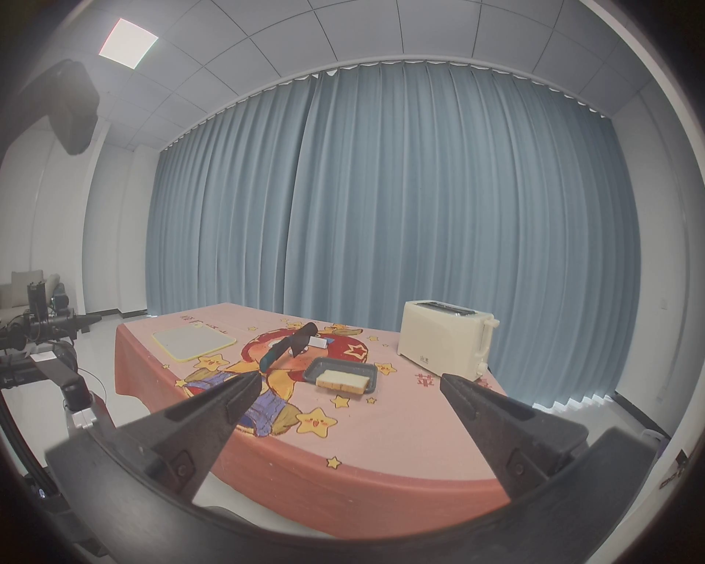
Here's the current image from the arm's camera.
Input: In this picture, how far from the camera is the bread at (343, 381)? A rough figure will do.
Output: 34 cm
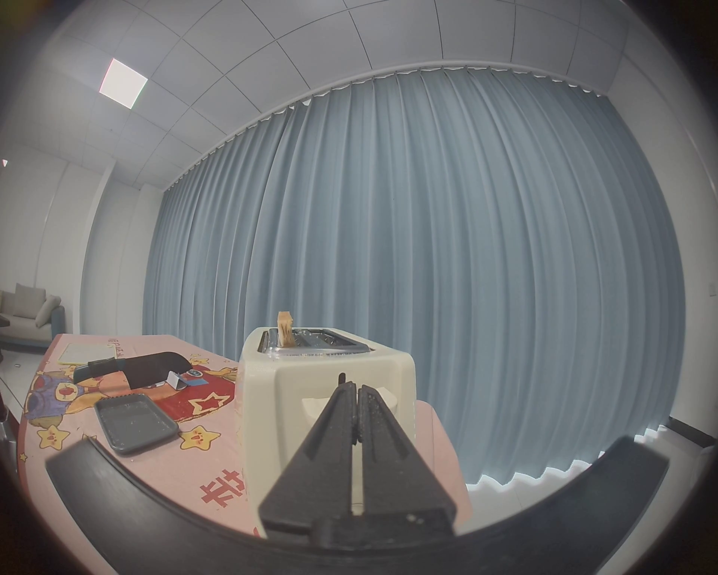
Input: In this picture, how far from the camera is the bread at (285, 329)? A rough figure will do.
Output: 15 cm
